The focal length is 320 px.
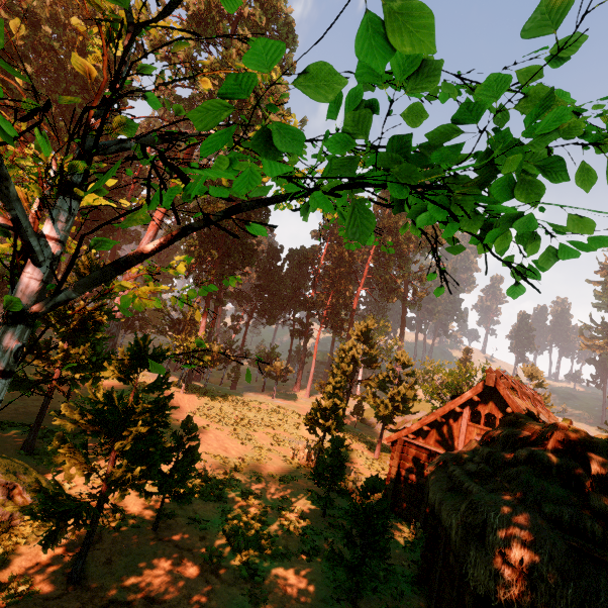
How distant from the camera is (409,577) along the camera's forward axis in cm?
1167

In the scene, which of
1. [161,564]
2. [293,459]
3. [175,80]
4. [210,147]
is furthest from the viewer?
[293,459]

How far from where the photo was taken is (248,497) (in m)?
14.8

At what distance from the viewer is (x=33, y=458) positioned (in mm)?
13385

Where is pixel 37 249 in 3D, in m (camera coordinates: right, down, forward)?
(-3.33, -0.68, 4.10)

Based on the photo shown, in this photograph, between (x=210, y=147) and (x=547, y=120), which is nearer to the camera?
(x=210, y=147)

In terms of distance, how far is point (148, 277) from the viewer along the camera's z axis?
725 centimetres

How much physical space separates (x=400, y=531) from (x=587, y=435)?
10480 mm

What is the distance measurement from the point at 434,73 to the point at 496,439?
35.9ft

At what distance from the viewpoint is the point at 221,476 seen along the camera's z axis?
16270 mm

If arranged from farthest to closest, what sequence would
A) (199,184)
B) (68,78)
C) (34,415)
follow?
(68,78) > (34,415) > (199,184)

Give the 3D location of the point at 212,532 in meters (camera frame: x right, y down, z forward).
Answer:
(-3.24, 8.14, 11.50)

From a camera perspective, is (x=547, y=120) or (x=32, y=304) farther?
(x=32, y=304)

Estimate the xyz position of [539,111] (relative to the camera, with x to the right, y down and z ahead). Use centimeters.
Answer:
(150, -122, 204)

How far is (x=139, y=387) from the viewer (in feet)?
89.4

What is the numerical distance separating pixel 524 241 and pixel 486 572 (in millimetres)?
6655

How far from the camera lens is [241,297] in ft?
169

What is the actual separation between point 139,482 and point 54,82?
43770 millimetres

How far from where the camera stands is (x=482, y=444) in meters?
11.1

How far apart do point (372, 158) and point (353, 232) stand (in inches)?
102

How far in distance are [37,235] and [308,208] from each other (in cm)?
355

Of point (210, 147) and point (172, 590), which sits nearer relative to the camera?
point (210, 147)

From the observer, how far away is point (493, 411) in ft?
49.0
